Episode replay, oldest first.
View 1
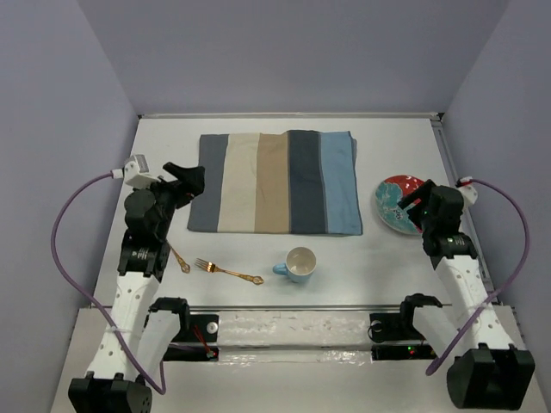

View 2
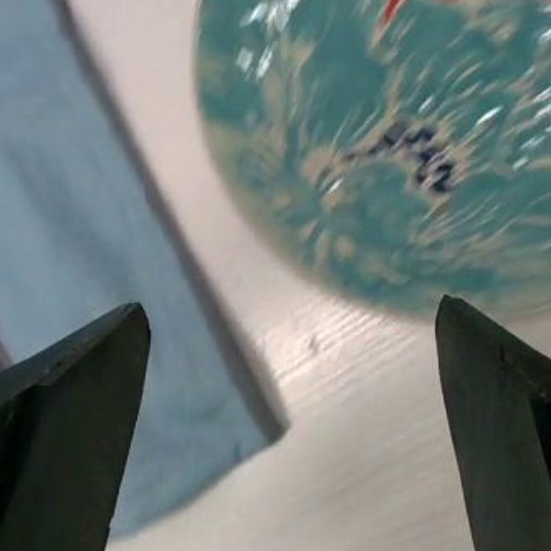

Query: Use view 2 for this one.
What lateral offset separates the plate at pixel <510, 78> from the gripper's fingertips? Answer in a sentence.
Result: Measured sideways from the fingers, the position of the plate at pixel <510, 78> is 78 millimetres right.
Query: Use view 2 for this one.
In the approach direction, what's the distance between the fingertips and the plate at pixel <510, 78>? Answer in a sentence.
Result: The gripper's remaining advance to be level with the plate at pixel <510, 78> is 117 millimetres.
